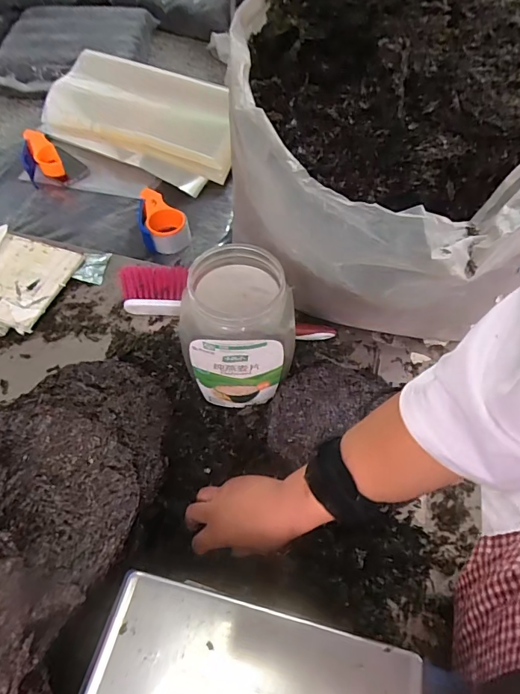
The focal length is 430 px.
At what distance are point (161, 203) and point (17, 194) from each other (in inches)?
14.39

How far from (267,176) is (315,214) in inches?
3.23

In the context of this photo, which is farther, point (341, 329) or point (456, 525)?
point (341, 329)

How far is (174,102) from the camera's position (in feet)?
3.413

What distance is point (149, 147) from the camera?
100.8 centimetres

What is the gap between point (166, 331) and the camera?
2.248ft

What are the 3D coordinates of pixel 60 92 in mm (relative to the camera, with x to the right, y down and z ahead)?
(-544, -692, 1173)

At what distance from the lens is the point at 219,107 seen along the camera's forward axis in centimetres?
100.2

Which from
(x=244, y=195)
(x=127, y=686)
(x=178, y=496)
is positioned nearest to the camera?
(x=127, y=686)

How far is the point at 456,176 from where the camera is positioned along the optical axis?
598 millimetres

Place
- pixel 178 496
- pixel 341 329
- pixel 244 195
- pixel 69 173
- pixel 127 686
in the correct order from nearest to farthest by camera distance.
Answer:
1. pixel 127 686
2. pixel 178 496
3. pixel 244 195
4. pixel 341 329
5. pixel 69 173

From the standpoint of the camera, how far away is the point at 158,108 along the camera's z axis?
3.456 feet

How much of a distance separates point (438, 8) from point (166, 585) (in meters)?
0.717

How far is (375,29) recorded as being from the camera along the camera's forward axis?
0.549 meters

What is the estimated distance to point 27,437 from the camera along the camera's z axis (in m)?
0.426

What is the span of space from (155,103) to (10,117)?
5.790ft

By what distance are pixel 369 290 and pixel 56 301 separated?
1.693ft

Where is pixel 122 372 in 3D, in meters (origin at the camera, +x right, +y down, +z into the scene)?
(-0.193, 0.035, 0.603)

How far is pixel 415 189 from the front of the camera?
64.6 cm

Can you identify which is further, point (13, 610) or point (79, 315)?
point (79, 315)

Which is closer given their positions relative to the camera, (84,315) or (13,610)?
(13,610)

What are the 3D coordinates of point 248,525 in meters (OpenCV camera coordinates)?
(-0.012, 0.180, 0.437)

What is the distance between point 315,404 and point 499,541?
25.1 centimetres
